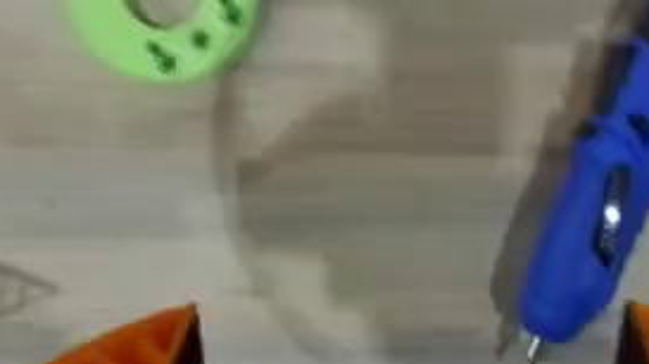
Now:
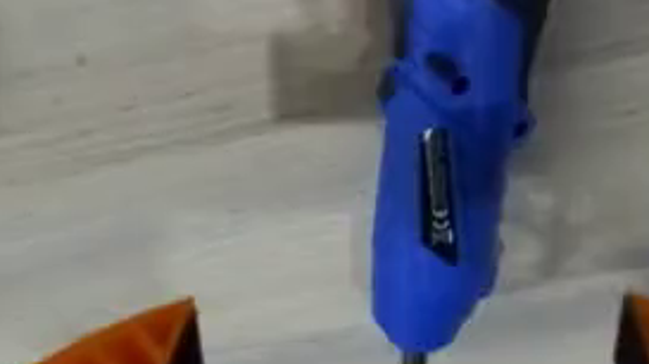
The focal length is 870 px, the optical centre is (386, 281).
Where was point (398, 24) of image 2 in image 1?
[605, 93]
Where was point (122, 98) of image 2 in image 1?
[368, 103]
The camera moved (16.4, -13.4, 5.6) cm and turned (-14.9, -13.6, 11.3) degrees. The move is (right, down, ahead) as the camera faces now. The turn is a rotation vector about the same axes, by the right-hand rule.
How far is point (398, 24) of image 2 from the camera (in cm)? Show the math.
Same point in image 1: (605, 93)
Lens distortion: small
Without the rotation = (605, 93) rotated by (14.9, 13.6, -11.3) degrees = (805, -269)
Parallax in x = 805 - 398 = 407 px
Pixels from centre = 805 - 386 = 419 px
Depth = (focal length * move right - pixels from centre * move ahead) / parallax = (870 * 16.4 - 419 * 5.6) / 407 = (14268 - 2346.4) / 407 = 11921.6 / 407 = 29.3 cm
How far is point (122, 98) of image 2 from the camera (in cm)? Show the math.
Same point in image 1: (368, 103)
Lens distortion: small
Without the rotation = (368, 103) rotated by (14.9, 13.6, -11.3) degrees = (522, -172)
Parallax in x = 522 - 122 = 400 px
Pixels from centre = 522 - 386 = 136 px
Depth = (focal length * move right - pixels from centre * move ahead) / parallax = (870 * 16.4 - 136 * 5.6) / 400 = (14268 - 761.6) / 400 = 13506.4 / 400 = 33.8 cm
